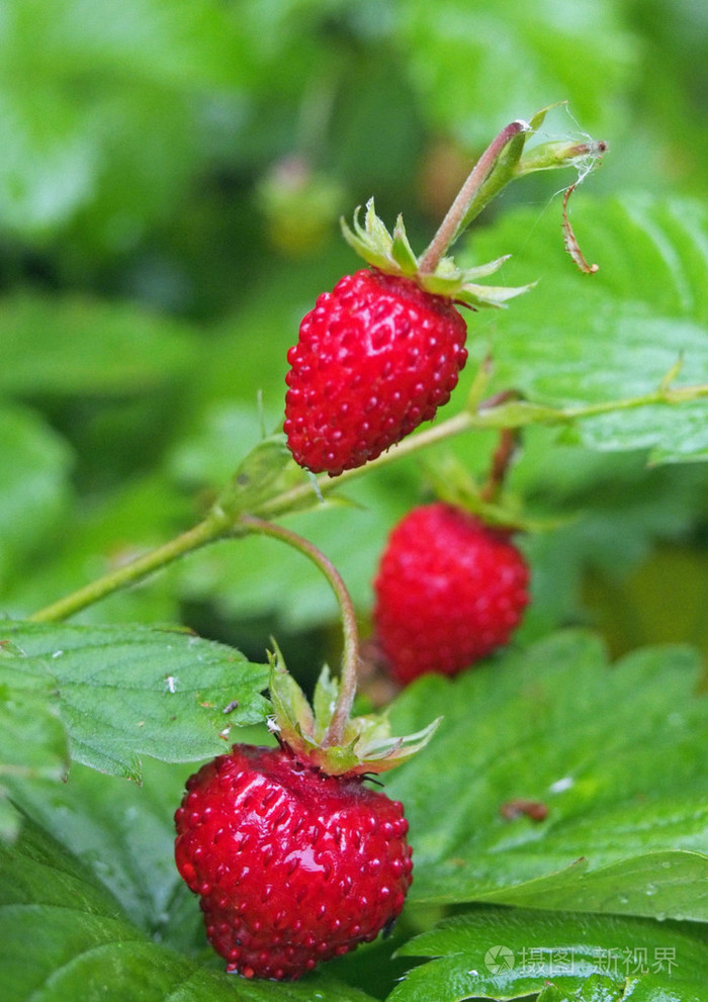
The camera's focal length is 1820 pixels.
- Does the strawberry located at (296, 835) have a width larger than 3 cm? (Y/N)
- N.
